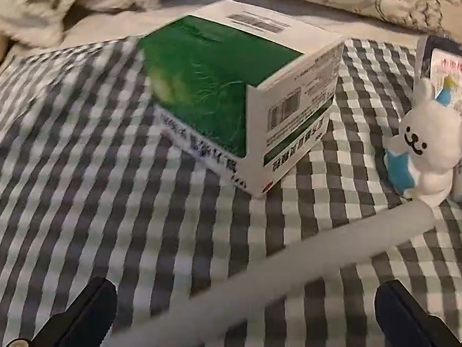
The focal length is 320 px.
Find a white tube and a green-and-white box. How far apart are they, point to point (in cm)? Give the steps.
White tube: at (268, 281), depth: about 14.8 cm
Green-and-white box: at (237, 97), depth: about 13.3 cm
Difference across the image: about 8.6 cm
Depth difference = 14.8 - 13.3 = 1.5 cm
Distance = sqrt(difference across the image^2 + depth difference^2) = sqrt(8.6^2 + 1.5^2) = 8.7 cm
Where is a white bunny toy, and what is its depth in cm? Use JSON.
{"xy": [431, 148], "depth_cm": 14.8}
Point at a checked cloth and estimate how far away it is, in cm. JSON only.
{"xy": [53, 200], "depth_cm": 17.9}
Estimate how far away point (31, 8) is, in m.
0.28
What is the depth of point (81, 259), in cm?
15.5
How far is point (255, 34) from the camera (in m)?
0.15
